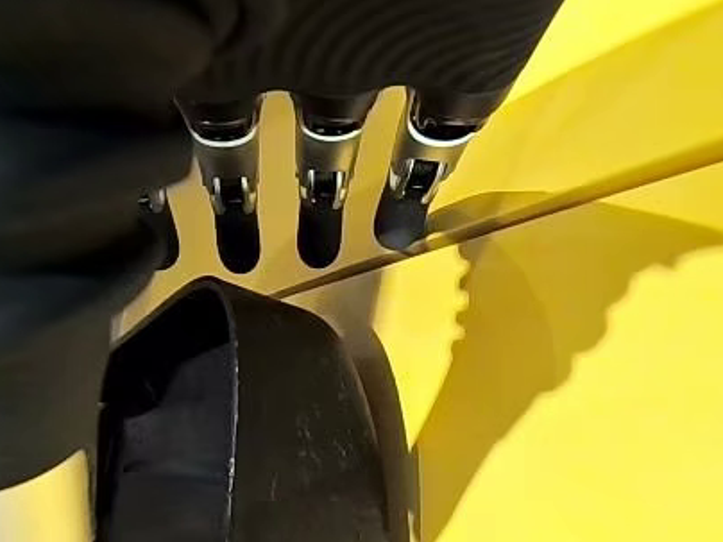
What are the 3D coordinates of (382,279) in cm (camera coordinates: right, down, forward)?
(0.8, 0.4, 22.1)

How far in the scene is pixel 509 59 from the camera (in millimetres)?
99

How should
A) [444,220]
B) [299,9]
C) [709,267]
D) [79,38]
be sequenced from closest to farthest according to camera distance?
[79,38], [299,9], [709,267], [444,220]

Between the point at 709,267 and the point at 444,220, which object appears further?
the point at 444,220

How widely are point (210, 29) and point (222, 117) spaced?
0.061 meters

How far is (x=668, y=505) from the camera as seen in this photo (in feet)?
0.382

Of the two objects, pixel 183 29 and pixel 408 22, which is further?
pixel 408 22

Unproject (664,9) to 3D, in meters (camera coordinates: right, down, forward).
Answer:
(0.072, -0.061, 0.156)

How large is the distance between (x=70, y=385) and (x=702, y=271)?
0.124 metres

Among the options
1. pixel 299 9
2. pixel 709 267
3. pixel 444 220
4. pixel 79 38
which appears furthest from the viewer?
pixel 444 220

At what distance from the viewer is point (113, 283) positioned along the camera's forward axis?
6.0 centimetres

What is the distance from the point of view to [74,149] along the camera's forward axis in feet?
0.166

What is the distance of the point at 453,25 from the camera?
85mm

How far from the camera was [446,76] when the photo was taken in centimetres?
9.6

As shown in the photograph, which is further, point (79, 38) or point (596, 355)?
point (596, 355)

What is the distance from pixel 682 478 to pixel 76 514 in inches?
4.44

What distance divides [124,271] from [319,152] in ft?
0.314

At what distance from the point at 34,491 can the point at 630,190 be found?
141mm

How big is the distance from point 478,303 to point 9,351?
0.471 ft

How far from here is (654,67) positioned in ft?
0.503

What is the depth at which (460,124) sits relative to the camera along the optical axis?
124 mm

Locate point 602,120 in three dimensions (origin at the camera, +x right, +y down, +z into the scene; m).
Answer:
(0.060, -0.037, 0.160)

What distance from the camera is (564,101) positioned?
0.172 meters
